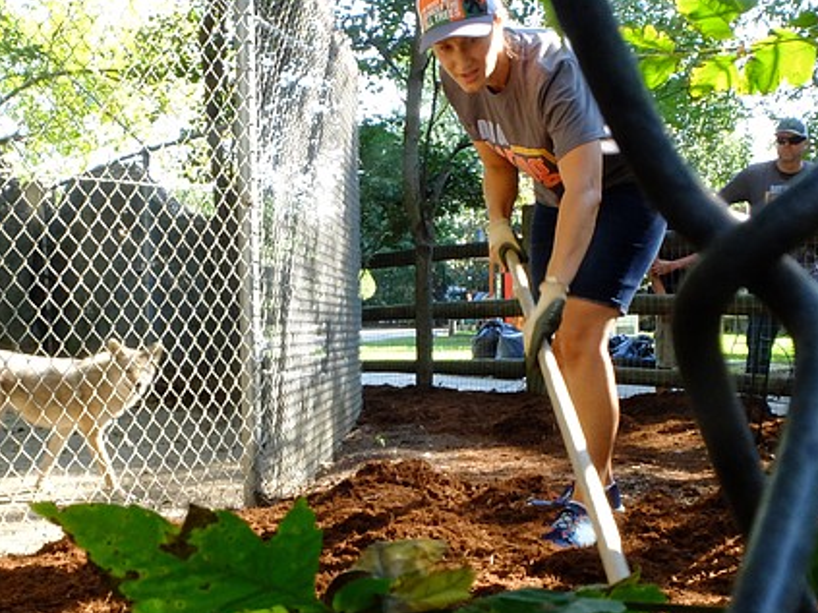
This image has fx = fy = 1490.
- the person in background at (567, 200) compared to the shovel, nearer: the shovel
- real length of the work glove at (542, 329): 0.27m
- range to the work glove at (542, 329): 3.54m
